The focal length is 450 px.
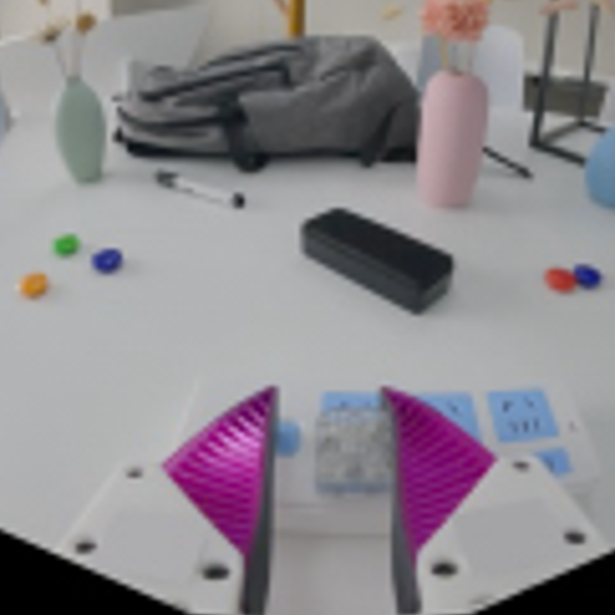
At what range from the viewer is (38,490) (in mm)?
201

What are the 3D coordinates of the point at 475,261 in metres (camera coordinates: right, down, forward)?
(0.160, -0.040, 0.402)

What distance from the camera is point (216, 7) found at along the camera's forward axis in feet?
7.241

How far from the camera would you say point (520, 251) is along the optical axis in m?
0.416

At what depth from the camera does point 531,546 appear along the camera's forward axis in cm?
7.1

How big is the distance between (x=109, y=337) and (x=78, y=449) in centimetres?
10.3

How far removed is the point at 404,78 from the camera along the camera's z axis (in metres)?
0.560

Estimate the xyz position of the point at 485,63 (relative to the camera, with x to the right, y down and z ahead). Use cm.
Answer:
(63.1, -84.1, 130.6)

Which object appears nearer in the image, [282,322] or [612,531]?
[612,531]

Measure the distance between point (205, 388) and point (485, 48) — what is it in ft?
5.113

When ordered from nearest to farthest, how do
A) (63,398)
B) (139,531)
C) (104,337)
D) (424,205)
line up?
(139,531) → (63,398) → (104,337) → (424,205)

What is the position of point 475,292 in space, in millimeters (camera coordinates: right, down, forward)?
(143, -10, 363)

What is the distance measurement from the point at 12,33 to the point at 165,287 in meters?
2.915

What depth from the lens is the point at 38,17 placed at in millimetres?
1896

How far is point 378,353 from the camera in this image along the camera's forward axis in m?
0.307

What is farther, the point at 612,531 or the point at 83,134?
the point at 83,134

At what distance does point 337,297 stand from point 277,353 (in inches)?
3.13

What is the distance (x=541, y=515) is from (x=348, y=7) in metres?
2.758

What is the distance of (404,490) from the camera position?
0.105m

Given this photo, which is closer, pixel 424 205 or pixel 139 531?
pixel 139 531

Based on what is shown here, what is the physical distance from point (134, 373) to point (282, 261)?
0.570 ft

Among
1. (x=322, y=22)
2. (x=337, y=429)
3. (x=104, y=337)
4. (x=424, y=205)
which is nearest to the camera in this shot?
(x=337, y=429)

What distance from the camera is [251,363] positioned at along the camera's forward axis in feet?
0.975
